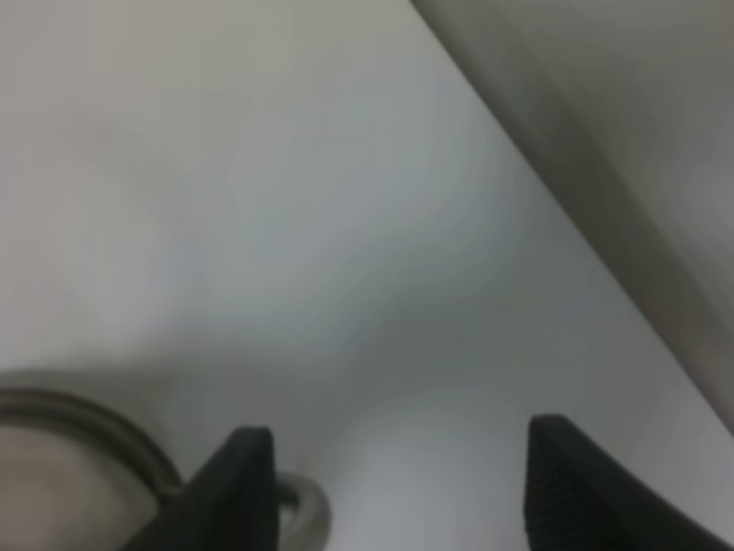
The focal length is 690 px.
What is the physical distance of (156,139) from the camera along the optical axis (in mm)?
193

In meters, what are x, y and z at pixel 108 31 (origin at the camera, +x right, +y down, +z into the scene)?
(-0.069, -0.067, 0.188)

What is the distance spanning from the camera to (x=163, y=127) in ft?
0.634

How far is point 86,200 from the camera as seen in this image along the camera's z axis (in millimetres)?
186

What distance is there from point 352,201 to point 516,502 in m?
0.116

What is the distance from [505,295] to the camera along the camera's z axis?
0.232 meters

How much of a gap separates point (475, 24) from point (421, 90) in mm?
73

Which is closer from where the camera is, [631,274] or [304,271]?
[304,271]

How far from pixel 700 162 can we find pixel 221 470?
0.687ft

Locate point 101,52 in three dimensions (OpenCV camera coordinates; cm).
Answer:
(-7.1, -6.1, 18.7)

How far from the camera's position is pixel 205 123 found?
0.647 feet

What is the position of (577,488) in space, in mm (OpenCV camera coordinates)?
(31, 31, 102)

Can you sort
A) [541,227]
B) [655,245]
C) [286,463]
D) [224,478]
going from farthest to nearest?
[655,245] → [541,227] → [286,463] → [224,478]

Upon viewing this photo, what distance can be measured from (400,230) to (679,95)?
4.04 inches

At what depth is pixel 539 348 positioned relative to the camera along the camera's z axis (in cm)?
23.7

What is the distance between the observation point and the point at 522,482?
0.773 ft

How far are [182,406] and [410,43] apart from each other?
0.130 meters

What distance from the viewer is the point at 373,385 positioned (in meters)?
0.216

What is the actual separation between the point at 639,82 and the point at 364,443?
6.02 inches

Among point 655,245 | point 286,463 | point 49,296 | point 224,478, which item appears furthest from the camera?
point 655,245

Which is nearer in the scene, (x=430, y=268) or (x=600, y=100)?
(x=430, y=268)

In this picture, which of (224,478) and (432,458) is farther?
(432,458)

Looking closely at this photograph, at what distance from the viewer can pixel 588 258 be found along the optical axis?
0.244m
